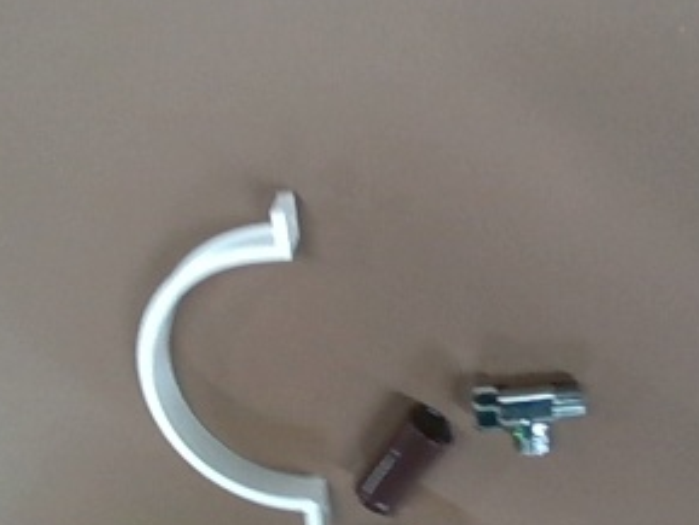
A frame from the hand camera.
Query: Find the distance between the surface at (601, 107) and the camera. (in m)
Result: ~0.439 m
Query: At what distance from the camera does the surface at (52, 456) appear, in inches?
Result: ~22.6 in
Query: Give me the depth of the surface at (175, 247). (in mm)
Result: ~506 mm
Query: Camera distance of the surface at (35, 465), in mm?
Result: ~579 mm
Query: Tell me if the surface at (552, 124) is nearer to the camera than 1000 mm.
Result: Yes
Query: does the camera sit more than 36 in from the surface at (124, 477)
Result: No
